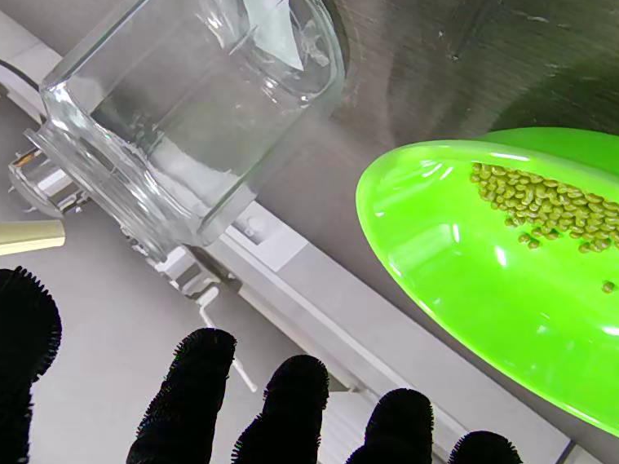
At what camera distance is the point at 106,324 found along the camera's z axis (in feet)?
1.518

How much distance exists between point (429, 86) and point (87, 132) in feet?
0.504

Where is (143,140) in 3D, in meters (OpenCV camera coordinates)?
(-0.074, -0.041, 0.193)

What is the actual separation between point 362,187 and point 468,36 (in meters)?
0.069

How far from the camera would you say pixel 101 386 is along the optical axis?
0.427m

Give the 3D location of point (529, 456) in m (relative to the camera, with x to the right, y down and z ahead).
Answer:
(0.203, 0.210, 0.444)

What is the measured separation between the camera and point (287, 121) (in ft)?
0.760

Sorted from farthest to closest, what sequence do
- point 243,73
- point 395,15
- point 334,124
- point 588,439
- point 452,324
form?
point 588,439 > point 334,124 > point 452,324 > point 243,73 > point 395,15

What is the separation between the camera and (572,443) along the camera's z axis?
1.479 feet

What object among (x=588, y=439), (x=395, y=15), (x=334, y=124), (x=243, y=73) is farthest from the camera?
(x=588, y=439)

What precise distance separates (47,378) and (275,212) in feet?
1.053

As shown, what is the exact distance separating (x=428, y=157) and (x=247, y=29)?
12.2 cm

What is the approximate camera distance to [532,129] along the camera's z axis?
0.536ft

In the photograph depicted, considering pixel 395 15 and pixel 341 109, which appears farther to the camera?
pixel 341 109

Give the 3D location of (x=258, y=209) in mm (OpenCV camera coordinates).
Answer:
(-66, -28, 560)

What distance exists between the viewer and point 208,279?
50.2 centimetres

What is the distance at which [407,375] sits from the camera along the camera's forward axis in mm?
471

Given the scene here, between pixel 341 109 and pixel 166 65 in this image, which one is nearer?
pixel 166 65

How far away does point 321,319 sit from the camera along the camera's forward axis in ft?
1.617

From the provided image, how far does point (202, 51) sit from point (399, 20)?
3.44 inches

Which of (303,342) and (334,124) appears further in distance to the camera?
(303,342)

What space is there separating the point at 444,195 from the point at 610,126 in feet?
0.246

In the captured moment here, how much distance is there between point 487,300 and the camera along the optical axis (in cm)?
26.3
